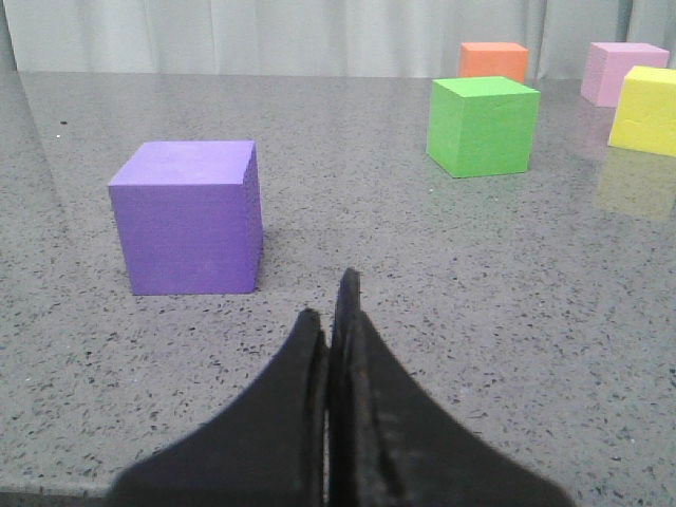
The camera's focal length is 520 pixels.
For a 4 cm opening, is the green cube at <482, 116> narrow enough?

nope

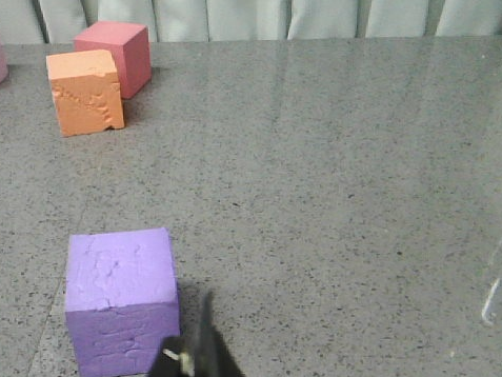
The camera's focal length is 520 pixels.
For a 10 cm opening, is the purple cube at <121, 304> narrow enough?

yep

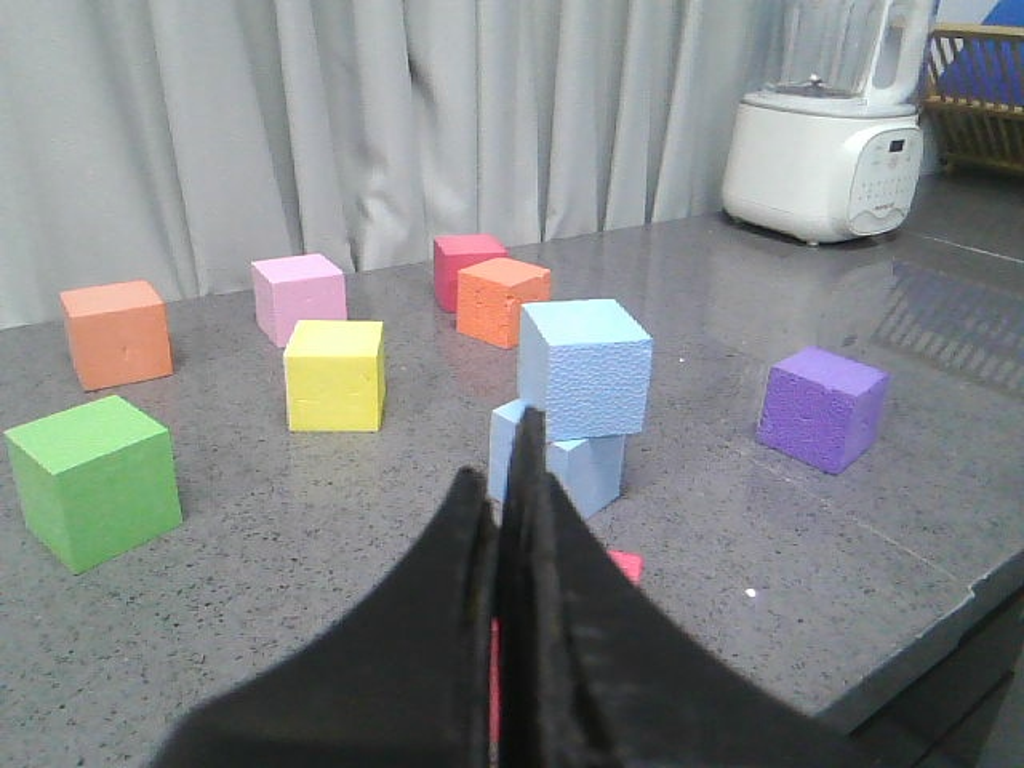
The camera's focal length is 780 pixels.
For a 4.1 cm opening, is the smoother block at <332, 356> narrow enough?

nope

